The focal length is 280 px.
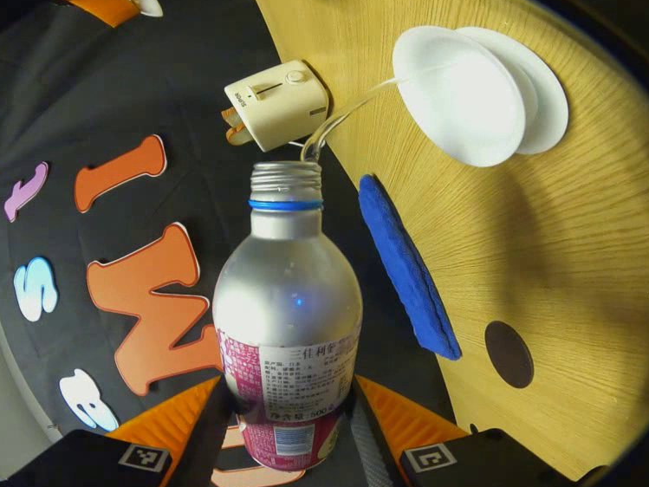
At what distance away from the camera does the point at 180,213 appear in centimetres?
55.6

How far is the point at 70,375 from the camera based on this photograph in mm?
432

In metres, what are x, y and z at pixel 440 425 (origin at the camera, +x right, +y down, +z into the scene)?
(0.049, 0.077, 0.079)

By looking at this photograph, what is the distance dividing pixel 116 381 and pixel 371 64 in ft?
2.790

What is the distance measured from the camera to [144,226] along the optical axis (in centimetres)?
54.3

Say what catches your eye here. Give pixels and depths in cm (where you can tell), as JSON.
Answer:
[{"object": "silver water bottle", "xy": [288, 299]}, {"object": "dark round coaster", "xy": [507, 353], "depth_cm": 24.9}, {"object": "white teacup", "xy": [457, 94]}]

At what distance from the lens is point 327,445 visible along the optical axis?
0.111 m

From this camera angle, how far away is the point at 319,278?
9.0 centimetres

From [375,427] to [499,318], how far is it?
25.2cm

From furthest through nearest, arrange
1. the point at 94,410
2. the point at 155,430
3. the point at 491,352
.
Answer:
the point at 94,410
the point at 491,352
the point at 155,430

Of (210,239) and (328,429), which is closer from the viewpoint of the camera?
(328,429)

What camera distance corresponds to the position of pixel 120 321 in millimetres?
492

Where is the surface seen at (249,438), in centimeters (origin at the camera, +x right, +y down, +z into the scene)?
(-3.4, 11.0, 10.2)

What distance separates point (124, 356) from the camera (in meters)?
0.465

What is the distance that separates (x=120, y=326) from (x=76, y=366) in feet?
0.784

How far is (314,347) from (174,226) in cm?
57.3

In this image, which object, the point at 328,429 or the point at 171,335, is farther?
the point at 171,335

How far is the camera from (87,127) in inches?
17.49
